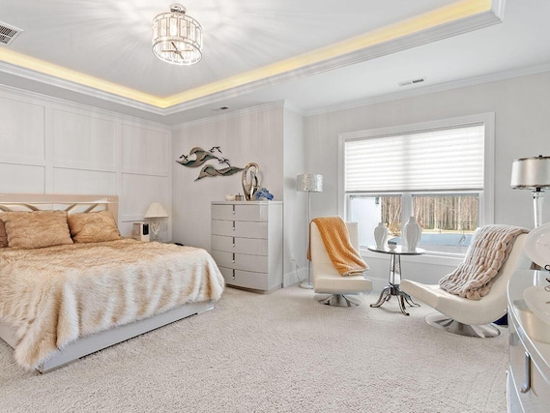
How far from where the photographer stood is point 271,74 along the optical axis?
3.84 metres

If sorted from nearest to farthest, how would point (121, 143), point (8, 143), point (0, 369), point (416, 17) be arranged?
point (0, 369) → point (416, 17) → point (8, 143) → point (121, 143)

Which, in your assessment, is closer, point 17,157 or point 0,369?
point 0,369

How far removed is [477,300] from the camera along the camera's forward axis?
108 inches

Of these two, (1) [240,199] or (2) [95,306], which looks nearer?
(2) [95,306]

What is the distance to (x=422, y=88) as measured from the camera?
3991mm

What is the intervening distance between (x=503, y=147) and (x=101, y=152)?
509 centimetres

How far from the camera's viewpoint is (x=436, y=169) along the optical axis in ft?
13.1

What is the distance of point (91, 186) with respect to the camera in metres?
4.54

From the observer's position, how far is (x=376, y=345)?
2.67m

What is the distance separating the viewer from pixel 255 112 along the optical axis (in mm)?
4680

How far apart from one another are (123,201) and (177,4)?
3288 millimetres

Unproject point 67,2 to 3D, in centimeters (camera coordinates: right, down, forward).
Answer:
(-161, -158, 246)

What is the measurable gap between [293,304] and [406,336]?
1282 mm

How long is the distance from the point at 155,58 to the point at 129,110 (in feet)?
5.04

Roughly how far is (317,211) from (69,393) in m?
3.64

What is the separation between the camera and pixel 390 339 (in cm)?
279

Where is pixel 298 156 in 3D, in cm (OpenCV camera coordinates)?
(33, -74, 480)

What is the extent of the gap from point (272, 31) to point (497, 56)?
2143 mm

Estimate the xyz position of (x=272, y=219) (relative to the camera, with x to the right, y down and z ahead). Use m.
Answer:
(-0.04, 0.16, 4.25)

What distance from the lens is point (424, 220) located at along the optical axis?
4143mm

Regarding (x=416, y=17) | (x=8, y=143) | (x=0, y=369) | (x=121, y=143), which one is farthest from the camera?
(x=121, y=143)

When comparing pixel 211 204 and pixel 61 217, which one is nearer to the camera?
pixel 61 217
